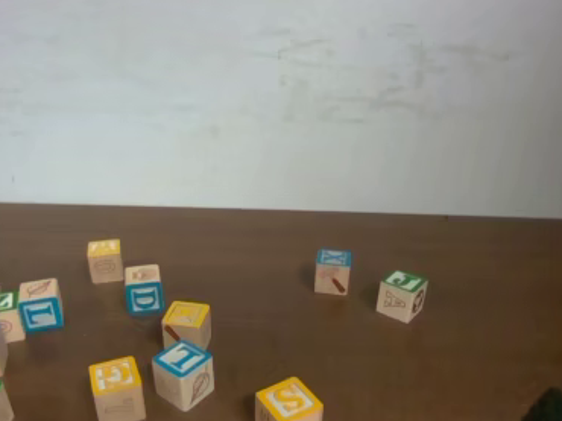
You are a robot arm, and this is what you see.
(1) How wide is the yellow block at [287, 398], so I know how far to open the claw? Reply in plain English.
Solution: Roughly 2.9 cm.
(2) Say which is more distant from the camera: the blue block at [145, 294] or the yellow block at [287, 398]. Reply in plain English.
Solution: I think the blue block.
